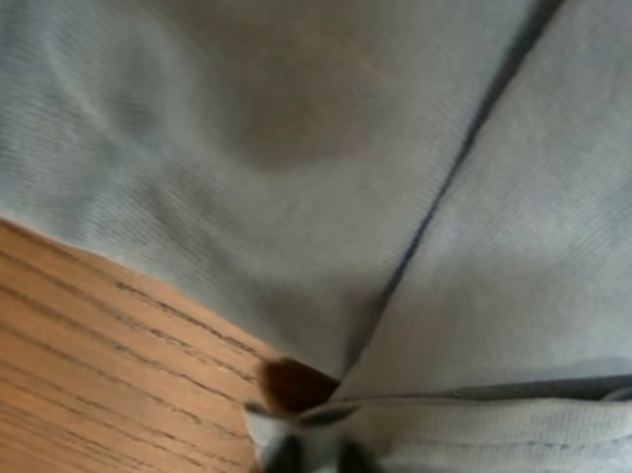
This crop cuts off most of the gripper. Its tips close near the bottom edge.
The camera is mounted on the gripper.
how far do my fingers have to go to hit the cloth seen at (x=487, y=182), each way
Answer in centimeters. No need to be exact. Right by 2 centimetres, up by 5 centimetres and back by 0 centimetres.
